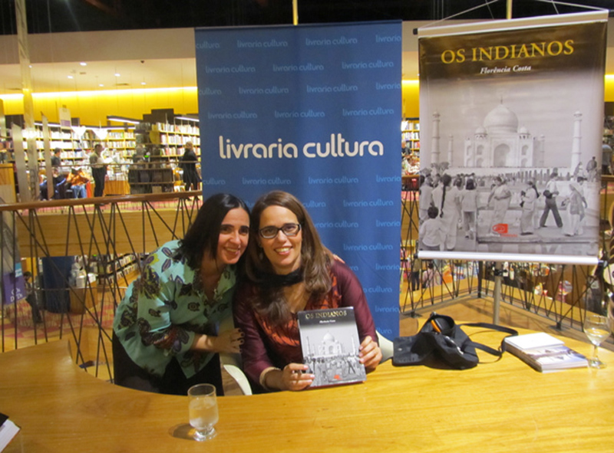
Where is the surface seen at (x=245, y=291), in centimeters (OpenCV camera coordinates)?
(-25, 27, 184)

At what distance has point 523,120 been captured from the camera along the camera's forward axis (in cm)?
230

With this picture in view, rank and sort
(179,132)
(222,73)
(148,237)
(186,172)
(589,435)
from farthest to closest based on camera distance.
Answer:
1. (179,132)
2. (186,172)
3. (148,237)
4. (222,73)
5. (589,435)

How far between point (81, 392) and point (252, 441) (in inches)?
26.1

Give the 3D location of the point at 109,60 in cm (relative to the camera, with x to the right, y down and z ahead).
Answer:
(-422, -356, 941)

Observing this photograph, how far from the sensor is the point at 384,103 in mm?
2199

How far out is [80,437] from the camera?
48.8 inches

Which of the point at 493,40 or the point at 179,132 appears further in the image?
the point at 179,132

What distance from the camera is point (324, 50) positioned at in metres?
2.17

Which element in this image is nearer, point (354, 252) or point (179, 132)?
point (354, 252)

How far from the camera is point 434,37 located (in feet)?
7.73

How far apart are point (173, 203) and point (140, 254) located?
248 centimetres

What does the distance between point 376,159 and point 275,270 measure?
2.61 feet

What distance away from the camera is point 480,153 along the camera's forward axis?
2.38 m

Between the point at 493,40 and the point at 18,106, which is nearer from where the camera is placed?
the point at 493,40

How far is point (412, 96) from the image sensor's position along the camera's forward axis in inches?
520

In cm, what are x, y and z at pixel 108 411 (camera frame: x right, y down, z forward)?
(-61, 57, 136)

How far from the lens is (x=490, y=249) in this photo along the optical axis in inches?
96.7

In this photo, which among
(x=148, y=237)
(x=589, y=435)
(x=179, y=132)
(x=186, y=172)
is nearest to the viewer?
(x=589, y=435)

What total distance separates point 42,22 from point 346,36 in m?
9.74

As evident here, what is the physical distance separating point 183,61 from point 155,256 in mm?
8999

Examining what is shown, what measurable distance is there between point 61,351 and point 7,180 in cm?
825

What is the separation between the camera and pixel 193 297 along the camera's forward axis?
1.88m
